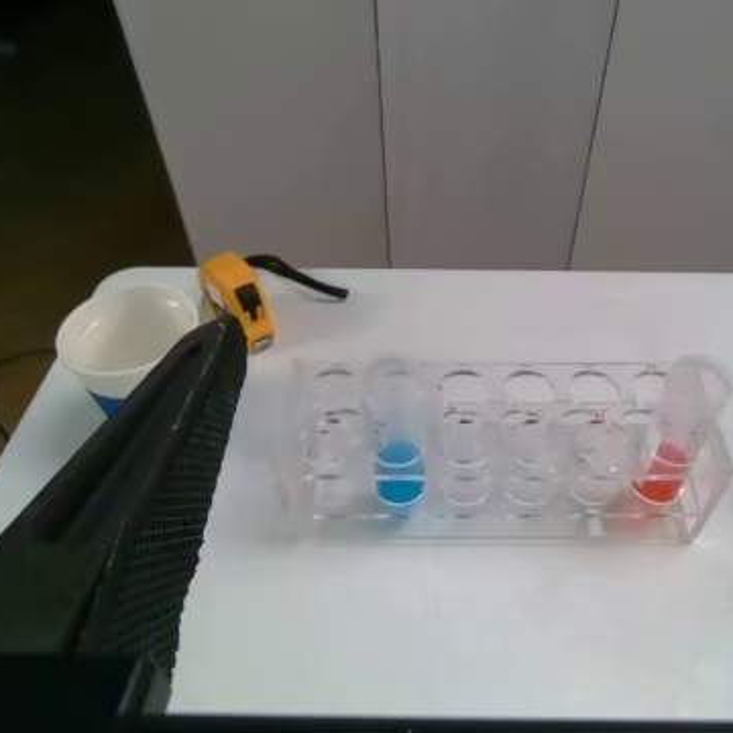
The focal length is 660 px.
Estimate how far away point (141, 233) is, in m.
1.863
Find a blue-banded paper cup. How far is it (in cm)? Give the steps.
Location: (121, 332)
Edge pixels: (77, 379), (165, 285)
Size in pixels = sqrt((165 - 77)^2 + (379 - 285)^2) = 129 px
True size: about 7.7 cm
Depth = focal length * true size / size in pixels = 660 * 7.7 / 129 = 39.4 cm
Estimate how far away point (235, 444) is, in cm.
42.8
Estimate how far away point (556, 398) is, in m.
0.370
